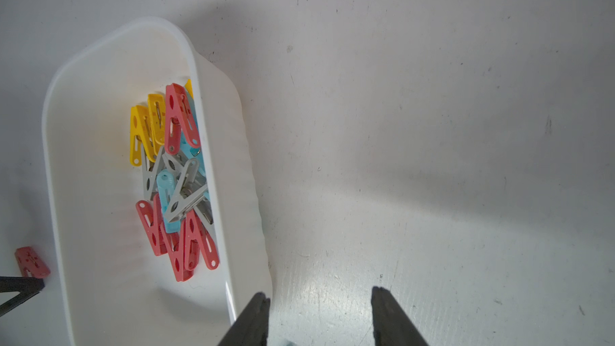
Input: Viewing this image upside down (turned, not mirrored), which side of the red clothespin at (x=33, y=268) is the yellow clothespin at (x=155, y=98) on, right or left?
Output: left
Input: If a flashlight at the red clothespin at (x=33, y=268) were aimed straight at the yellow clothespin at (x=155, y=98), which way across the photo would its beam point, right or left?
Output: right
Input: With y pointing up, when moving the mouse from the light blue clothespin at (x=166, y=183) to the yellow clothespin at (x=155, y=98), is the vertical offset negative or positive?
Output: positive
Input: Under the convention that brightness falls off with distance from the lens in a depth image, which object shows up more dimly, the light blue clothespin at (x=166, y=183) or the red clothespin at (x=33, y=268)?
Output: the red clothespin
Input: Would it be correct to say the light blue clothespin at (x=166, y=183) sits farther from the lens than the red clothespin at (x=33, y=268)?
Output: no
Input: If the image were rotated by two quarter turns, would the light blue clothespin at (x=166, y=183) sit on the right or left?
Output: right
